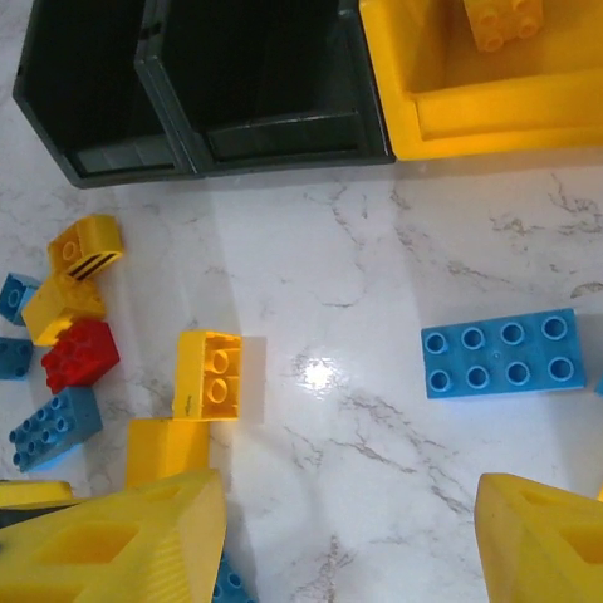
Is a small rightward camera yaw a good way to centre the yellow bin located at x=549, y=101?
Yes.
If someone accidentally deleted half the image and the long blue brick located at x=503, y=354 vanished, which half went, left or right?
Right.
Hit the long blue brick located at x=503, y=354 from its left side, as seen in the image: would it move toward the picture's middle?
No.
